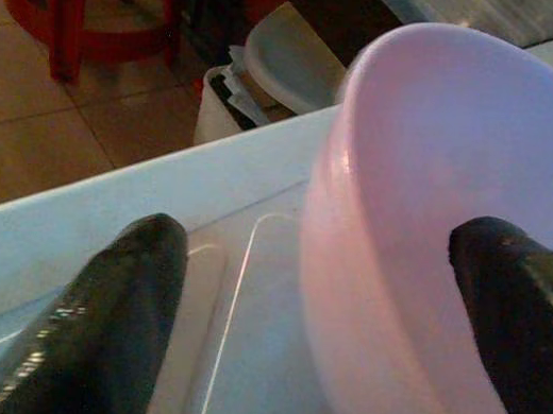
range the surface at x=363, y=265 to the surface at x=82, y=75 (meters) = 1.086
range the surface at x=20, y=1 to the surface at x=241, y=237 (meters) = 1.085
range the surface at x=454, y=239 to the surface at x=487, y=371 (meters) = 0.029
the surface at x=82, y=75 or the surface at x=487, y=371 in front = surface at x=487, y=371
